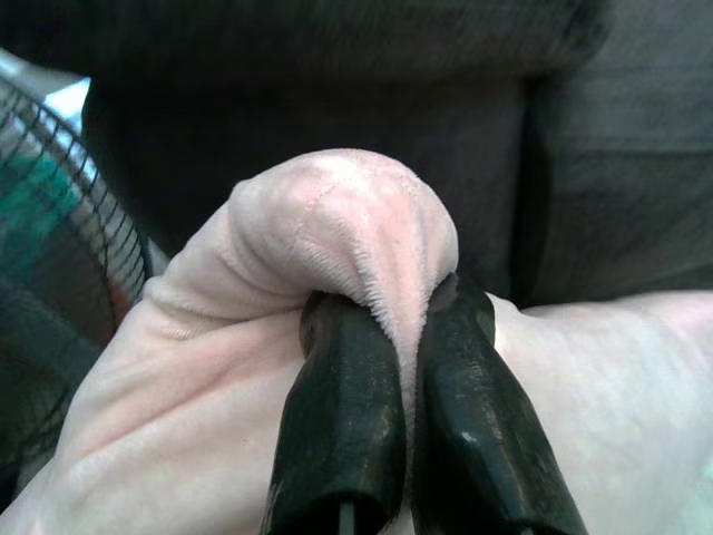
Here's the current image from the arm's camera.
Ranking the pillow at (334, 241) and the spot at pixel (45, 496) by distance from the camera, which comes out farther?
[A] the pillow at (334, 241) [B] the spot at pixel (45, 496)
[B]
